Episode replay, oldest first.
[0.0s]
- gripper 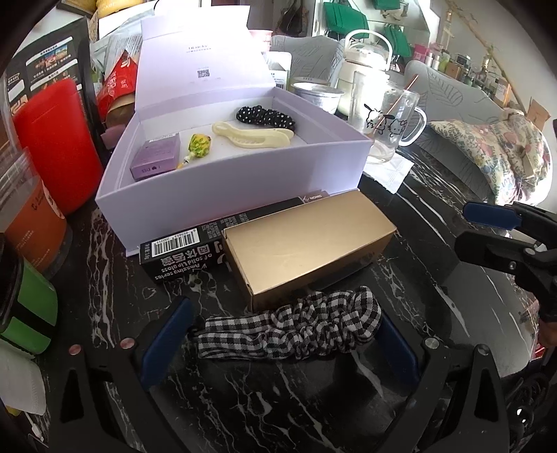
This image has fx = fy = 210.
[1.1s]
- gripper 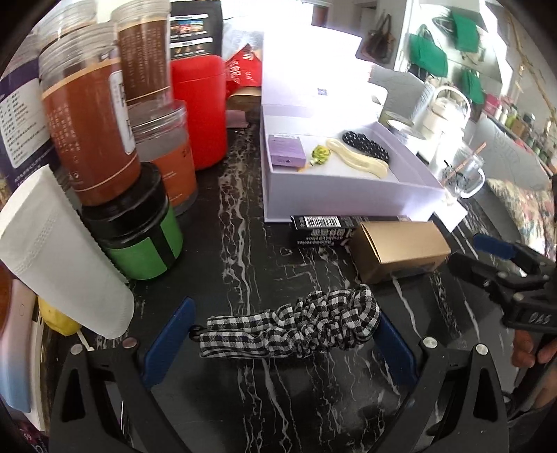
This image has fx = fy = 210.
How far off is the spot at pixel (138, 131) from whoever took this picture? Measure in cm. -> 13.2 cm
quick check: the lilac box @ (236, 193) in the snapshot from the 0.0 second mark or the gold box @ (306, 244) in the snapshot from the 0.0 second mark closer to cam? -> the gold box
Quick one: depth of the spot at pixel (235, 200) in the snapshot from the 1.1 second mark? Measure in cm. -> 23.7 cm
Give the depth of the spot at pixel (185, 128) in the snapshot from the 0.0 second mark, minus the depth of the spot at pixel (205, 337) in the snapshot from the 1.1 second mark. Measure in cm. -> 17.6 cm
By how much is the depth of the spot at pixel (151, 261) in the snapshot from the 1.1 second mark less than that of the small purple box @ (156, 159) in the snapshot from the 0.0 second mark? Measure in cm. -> 3.7 cm
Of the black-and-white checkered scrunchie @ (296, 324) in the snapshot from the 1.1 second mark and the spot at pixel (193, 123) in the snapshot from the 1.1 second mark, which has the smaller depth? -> the black-and-white checkered scrunchie @ (296, 324) in the snapshot from the 1.1 second mark
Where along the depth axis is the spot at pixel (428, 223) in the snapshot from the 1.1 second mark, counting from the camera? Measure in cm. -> 18.9 cm
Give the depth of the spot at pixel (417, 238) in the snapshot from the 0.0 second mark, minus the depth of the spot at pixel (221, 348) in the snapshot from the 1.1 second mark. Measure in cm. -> 6.8 cm
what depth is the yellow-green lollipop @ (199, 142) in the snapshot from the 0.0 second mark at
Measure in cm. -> 20.9 cm
